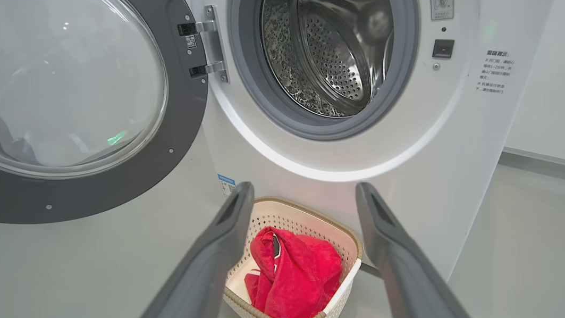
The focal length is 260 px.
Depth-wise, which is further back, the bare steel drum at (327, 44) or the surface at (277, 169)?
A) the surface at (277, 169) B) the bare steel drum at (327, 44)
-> B)
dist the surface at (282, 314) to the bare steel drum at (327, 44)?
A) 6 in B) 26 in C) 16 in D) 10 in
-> B)
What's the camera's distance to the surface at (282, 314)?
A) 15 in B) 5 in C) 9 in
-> A)
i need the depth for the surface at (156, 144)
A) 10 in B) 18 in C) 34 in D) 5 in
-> B)
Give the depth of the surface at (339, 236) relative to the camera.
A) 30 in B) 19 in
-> B)
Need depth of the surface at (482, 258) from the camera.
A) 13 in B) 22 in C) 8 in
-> B)
